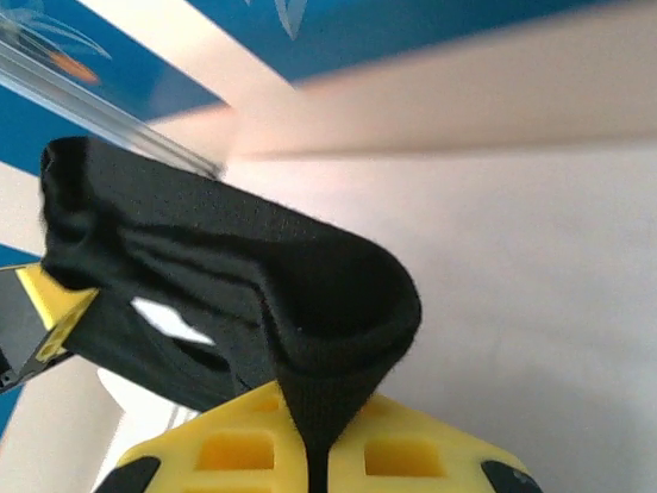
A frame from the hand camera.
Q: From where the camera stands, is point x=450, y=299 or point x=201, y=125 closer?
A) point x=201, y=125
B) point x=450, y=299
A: B
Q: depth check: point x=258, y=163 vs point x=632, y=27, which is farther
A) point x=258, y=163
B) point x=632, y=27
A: A
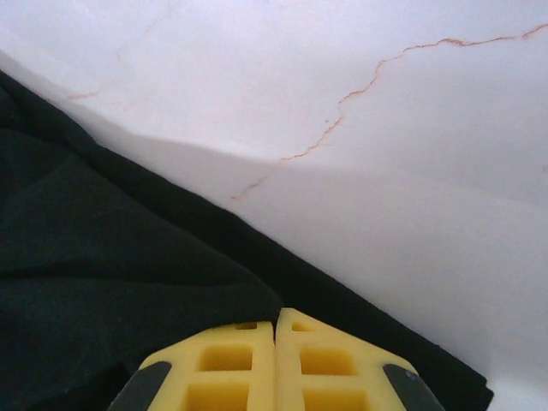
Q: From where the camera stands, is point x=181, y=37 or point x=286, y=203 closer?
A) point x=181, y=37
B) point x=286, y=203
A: B
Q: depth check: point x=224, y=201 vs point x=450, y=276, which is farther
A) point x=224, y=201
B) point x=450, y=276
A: A
